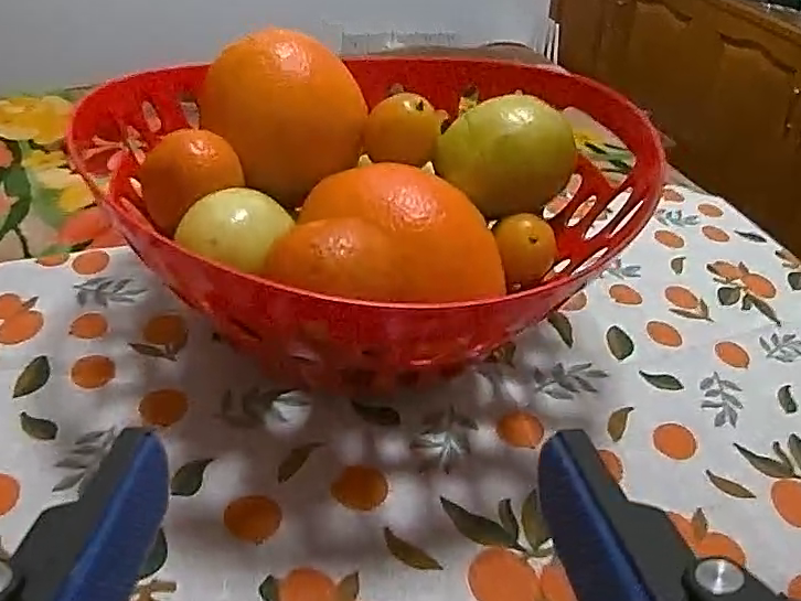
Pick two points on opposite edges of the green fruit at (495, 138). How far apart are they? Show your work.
Real size ~ 5.7 cm
Edges: (462, 108), (556, 195)
Apparent size = sqrt((556 - 462)**2 + (195 - 108)**2) = 128 px
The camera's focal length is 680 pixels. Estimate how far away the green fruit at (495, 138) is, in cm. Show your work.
Distance from the camera = focal length * real size / apparent size = 680 * 5.7 / 128 = 30.3 cm
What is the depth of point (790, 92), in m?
1.299
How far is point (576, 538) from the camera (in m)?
0.095
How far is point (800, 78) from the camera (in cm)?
126.1
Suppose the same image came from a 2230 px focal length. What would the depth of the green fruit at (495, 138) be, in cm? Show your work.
Distance from the camera = focal length * real size / apparent size = 2230 * 5.7 / 128 = 99.3 cm
